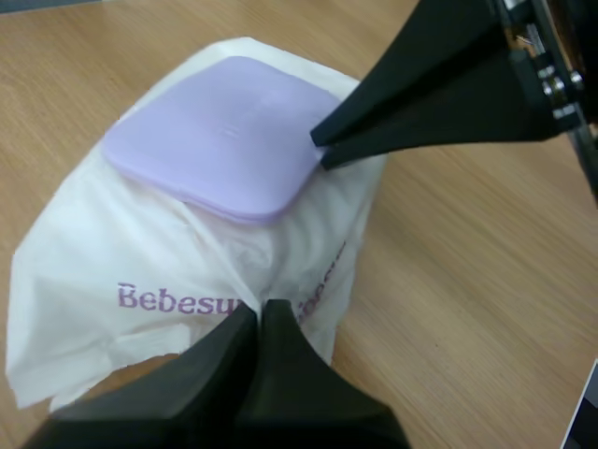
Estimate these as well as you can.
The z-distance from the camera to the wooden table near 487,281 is 22 cm.
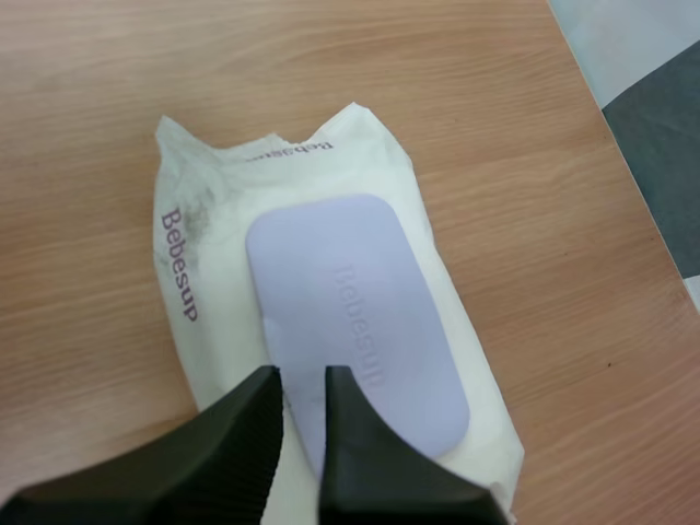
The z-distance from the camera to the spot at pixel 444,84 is 31 cm.
